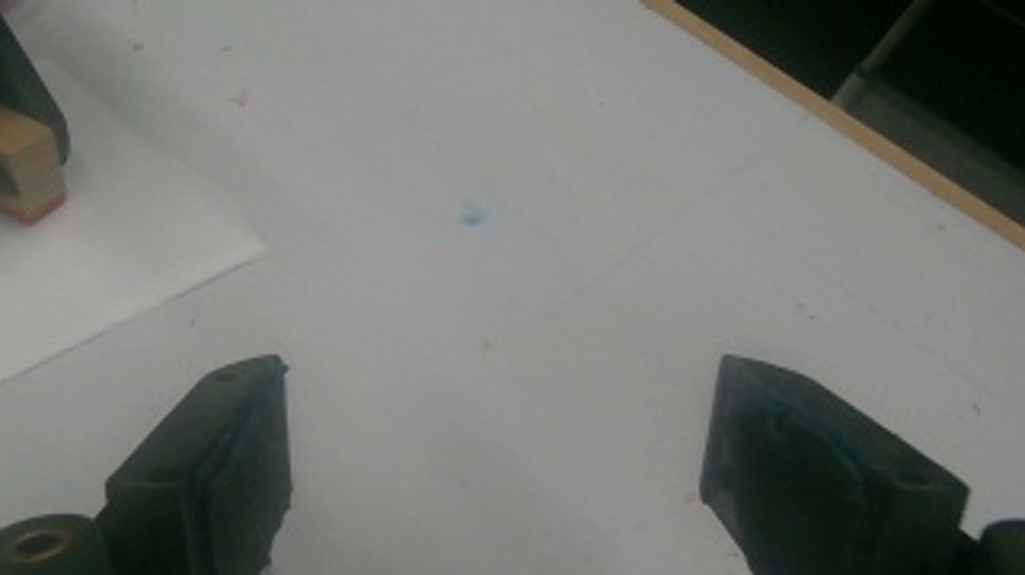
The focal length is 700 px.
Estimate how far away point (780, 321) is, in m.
0.261
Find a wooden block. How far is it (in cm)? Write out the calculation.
Location: (23, 142)
Opposite edges: (5, 108), (38, 221)
Size in pixels = √((38 − 5)² + (221 − 108)²) = 118 px
True size ≈ 2.9 cm
Distance = focal length × true size / size in pixels = 700 × 2.9 / 118 = 17.2 cm
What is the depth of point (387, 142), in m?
0.260
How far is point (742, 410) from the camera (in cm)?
9.4
